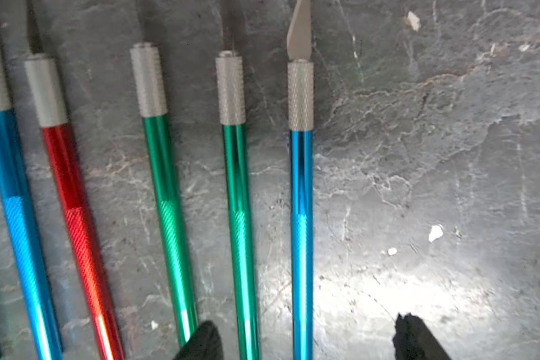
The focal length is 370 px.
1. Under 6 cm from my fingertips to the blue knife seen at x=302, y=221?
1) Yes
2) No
1) Yes
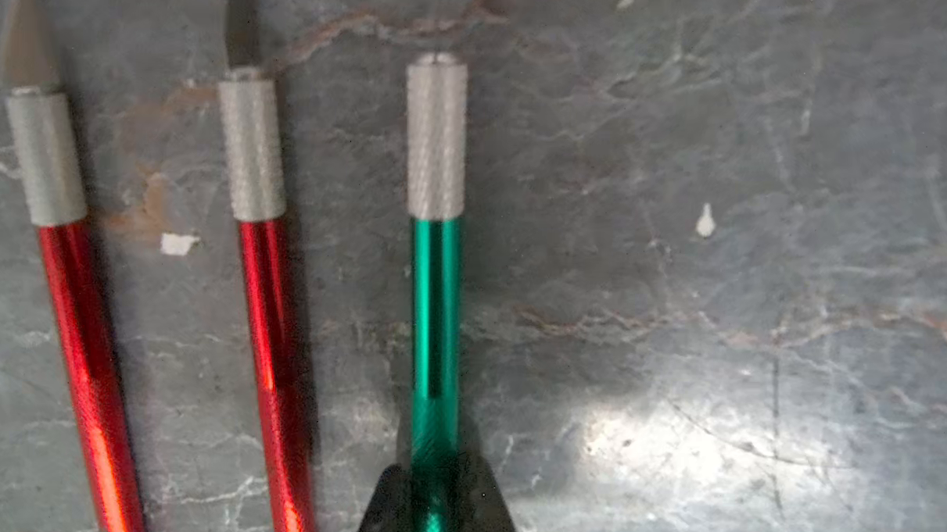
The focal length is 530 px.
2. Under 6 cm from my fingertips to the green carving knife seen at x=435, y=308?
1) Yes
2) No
1) Yes
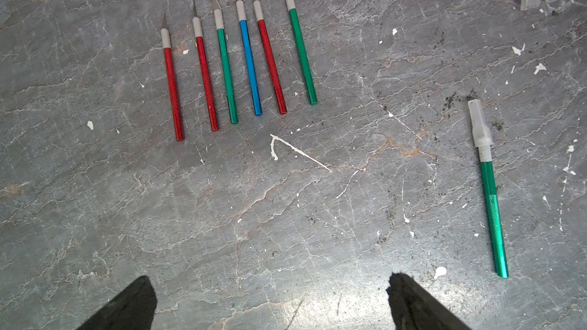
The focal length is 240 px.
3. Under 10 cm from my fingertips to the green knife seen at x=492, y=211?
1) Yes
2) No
2) No
